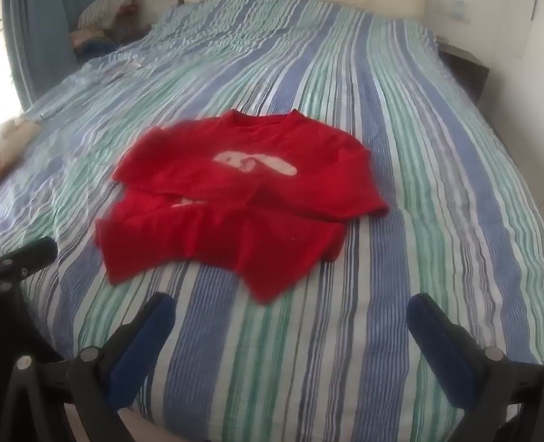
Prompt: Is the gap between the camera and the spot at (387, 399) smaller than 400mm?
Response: Yes

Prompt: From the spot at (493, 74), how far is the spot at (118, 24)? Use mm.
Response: 2899mm

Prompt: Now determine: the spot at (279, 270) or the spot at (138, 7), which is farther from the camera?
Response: The spot at (138, 7)

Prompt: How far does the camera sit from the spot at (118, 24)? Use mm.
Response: 1516mm

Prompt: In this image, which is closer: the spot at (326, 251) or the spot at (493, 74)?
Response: The spot at (326, 251)

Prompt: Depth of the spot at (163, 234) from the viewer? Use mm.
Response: 325mm

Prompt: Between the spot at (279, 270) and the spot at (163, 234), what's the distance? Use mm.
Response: 153mm

